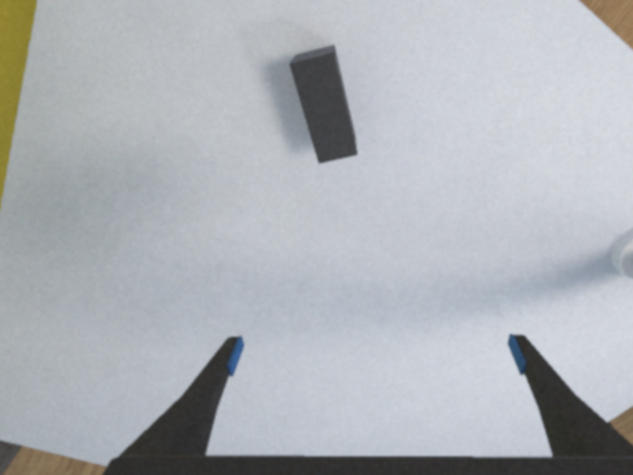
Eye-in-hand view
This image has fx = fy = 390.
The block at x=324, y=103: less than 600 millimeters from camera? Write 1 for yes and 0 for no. 1
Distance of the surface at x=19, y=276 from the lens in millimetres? 587
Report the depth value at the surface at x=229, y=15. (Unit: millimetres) 398
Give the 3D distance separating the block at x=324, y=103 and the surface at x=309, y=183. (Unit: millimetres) 129
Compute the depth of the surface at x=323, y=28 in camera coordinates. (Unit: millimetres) 397
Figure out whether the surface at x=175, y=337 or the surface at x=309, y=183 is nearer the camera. surface at x=309, y=183
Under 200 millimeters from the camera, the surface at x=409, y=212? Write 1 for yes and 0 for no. 0
